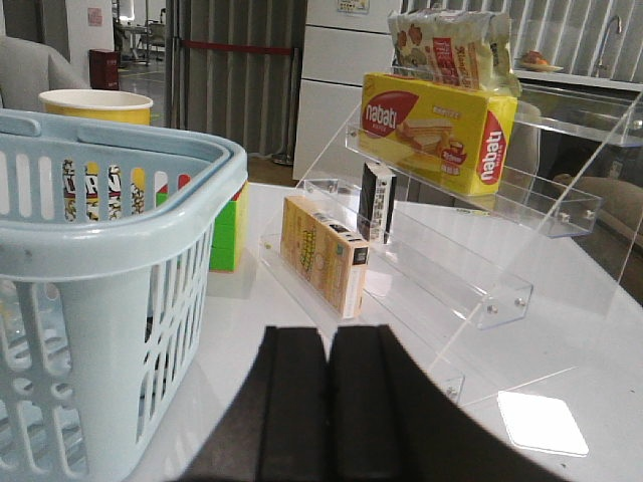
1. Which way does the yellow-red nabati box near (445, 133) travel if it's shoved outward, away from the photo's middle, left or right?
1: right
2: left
1
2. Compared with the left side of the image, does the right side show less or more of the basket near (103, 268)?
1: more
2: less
2
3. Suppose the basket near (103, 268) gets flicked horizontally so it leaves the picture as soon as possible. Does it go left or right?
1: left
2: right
1
